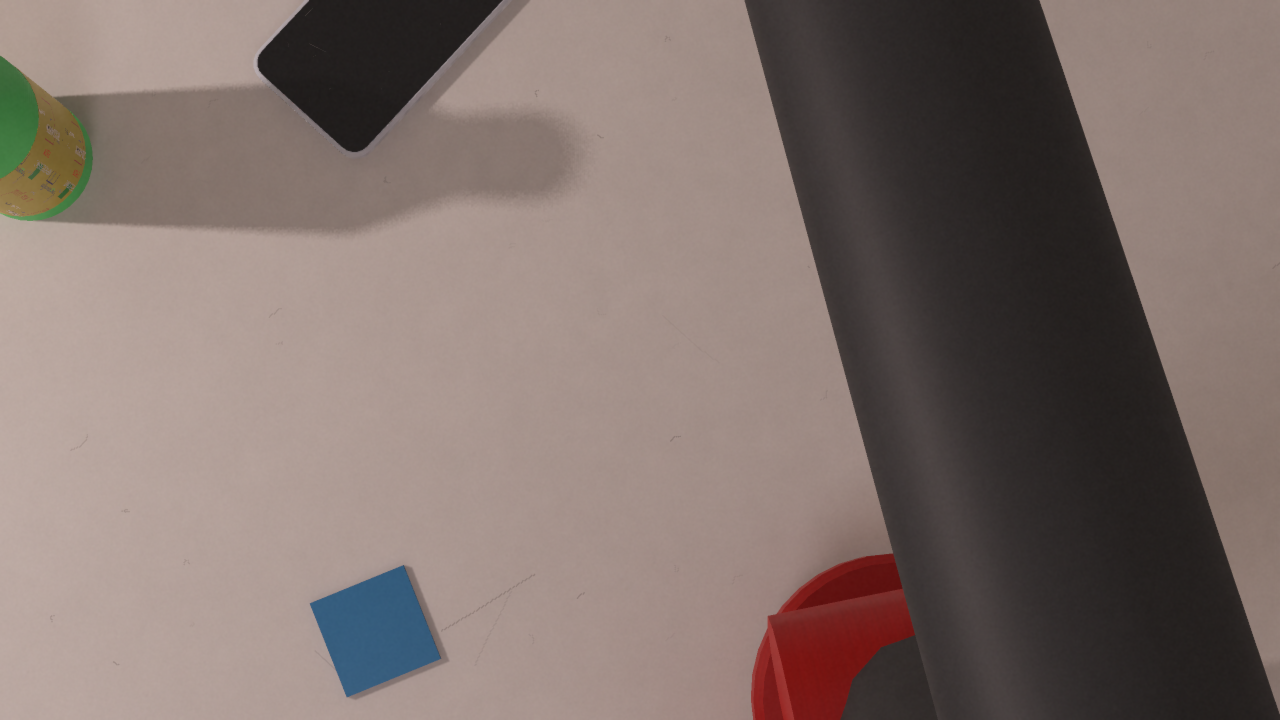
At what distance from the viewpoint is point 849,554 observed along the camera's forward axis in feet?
3.686

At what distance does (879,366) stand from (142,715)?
624 millimetres

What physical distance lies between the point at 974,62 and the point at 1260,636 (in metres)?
0.592

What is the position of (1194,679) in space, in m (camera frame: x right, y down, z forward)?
(0.119, 0.069, 0.529)

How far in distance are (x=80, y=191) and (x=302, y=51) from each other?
0.396ft

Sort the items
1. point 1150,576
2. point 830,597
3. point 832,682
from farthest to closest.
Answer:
point 830,597, point 832,682, point 1150,576

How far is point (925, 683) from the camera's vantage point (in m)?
0.903

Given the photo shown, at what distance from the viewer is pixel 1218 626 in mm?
540

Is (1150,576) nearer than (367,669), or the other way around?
(1150,576)

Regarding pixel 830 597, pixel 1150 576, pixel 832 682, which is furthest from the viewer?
pixel 830 597

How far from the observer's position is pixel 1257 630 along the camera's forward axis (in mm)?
1120

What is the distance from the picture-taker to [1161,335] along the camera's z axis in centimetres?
113.2

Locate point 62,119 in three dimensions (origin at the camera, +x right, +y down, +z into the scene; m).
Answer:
(-0.254, -0.106, 1.085)

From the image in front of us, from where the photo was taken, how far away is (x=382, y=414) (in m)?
1.129

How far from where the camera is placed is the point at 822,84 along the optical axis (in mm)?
614

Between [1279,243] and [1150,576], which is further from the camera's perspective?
[1279,243]

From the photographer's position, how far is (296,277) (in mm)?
1135

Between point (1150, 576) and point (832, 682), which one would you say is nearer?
point (1150, 576)

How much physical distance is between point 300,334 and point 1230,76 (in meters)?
0.446

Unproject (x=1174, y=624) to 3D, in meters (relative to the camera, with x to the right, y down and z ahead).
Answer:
(0.116, 0.057, 0.535)

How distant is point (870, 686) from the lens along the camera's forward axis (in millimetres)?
944

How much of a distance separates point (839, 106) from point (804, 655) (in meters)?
0.414

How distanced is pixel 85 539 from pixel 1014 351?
660 mm
